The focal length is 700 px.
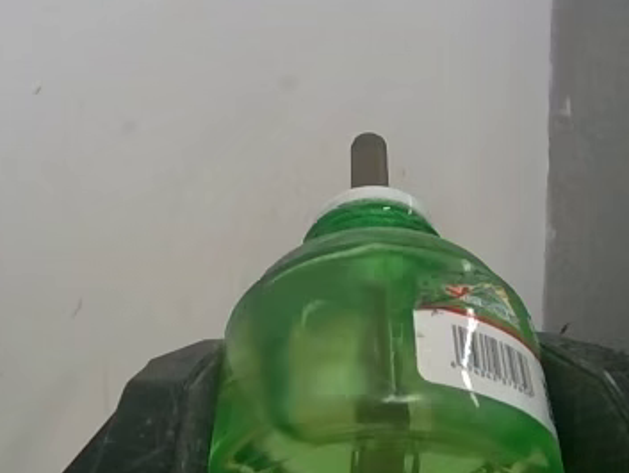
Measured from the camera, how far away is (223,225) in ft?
0.82

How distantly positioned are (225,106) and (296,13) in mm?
59

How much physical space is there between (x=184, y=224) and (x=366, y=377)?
0.554 feet

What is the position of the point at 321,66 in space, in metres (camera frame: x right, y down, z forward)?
(0.003, -0.070, 0.301)

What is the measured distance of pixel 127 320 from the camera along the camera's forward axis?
0.21 meters

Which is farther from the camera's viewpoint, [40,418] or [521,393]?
[40,418]

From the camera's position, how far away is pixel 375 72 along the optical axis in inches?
13.54

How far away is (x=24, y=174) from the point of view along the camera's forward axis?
0.583 feet

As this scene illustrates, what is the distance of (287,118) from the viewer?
282mm

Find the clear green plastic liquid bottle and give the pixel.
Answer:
(385,416)

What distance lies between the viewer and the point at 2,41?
0.562 ft

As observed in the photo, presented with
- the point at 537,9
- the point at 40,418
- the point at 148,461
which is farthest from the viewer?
the point at 537,9

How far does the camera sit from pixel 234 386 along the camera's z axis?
3.23 inches

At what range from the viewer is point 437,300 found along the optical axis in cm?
8.1

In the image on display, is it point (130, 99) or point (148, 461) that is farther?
point (130, 99)

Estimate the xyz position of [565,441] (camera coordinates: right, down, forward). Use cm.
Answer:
(3.0, 2.4, 8.0)

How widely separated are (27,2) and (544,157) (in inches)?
21.96

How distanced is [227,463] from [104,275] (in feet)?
0.45
